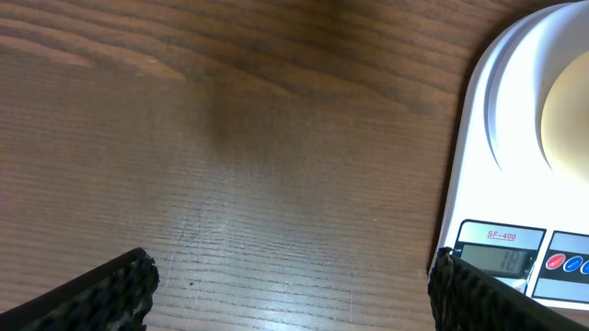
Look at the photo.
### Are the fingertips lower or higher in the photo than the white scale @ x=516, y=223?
lower

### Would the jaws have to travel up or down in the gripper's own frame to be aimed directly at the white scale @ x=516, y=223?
down

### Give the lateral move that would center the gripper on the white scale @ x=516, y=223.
right by 6.2 in

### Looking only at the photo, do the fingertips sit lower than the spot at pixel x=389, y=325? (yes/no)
no

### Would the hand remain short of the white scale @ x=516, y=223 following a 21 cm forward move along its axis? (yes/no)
no

